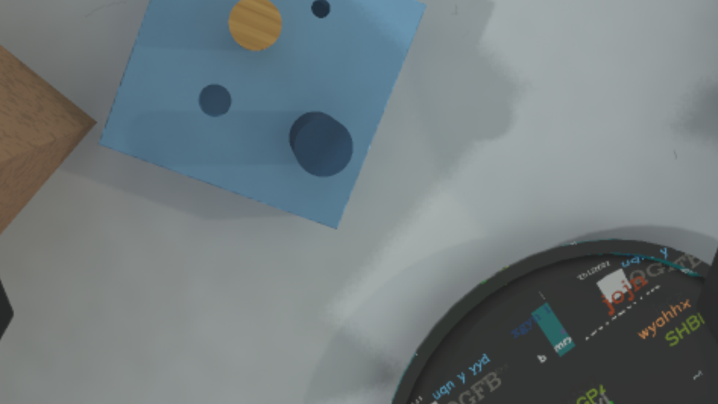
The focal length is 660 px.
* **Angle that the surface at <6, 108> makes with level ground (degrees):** 90
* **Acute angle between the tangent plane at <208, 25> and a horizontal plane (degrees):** 0
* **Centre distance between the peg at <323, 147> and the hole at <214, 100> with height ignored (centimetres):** 3
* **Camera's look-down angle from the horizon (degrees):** 75
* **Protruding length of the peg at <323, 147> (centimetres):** 2
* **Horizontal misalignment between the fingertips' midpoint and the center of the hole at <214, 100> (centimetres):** 3
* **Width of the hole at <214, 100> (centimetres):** 1
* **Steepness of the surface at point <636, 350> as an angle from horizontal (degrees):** 0
